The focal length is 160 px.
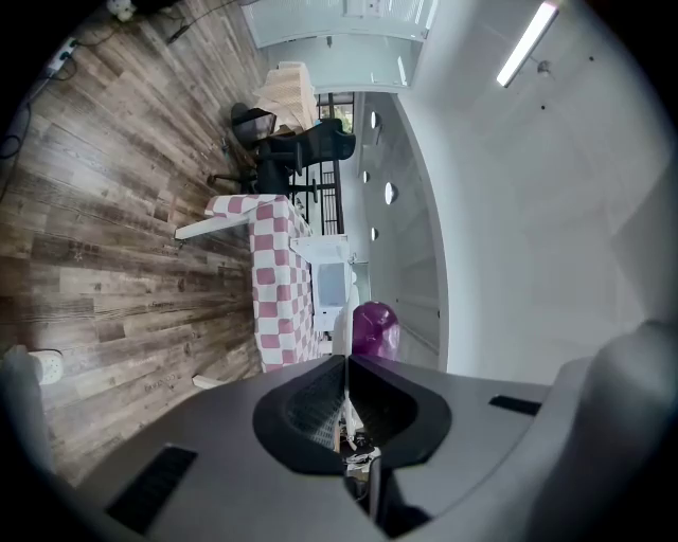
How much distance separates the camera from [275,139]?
36.85 inches

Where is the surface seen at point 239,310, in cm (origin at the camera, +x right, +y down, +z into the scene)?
(-91.6, 34.1, 129.8)

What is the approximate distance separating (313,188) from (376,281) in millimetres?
4307

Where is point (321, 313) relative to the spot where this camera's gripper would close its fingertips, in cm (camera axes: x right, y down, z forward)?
(-12.7, 19.9, 86.0)

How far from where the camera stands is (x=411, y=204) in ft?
13.020

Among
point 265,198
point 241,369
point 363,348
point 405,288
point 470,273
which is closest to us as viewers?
point 363,348

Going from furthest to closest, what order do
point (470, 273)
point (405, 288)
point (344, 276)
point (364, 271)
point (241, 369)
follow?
point (364, 271) → point (405, 288) → point (470, 273) → point (241, 369) → point (344, 276)

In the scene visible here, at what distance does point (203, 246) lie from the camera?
3.023 feet

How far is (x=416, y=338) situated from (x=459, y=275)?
3.021m

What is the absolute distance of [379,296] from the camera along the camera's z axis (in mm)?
5409

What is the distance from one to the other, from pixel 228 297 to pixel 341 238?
1124mm

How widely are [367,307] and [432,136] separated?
3.101 metres

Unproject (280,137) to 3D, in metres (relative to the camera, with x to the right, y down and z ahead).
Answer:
(-0.456, -1.031, 0.949)

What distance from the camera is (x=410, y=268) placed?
177.79 inches

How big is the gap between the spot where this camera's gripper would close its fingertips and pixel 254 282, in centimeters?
62.7

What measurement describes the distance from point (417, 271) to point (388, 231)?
1967 mm

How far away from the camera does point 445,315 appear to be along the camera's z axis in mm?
1697

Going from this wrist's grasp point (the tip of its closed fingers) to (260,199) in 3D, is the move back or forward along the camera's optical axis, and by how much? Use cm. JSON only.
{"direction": "forward", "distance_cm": 50.2}

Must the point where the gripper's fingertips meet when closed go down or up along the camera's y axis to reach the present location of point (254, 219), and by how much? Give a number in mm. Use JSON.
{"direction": "up", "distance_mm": 285}

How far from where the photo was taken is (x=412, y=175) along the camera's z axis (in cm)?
360.8

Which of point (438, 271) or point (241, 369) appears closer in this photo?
point (241, 369)

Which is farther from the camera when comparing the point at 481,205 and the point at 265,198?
the point at 481,205

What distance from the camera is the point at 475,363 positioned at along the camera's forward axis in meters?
1.569

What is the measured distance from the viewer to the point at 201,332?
84.1 cm

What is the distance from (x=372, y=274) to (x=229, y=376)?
5.029 meters

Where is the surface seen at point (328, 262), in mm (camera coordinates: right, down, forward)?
(-75, -72, 1007)

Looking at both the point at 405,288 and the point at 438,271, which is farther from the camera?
the point at 405,288
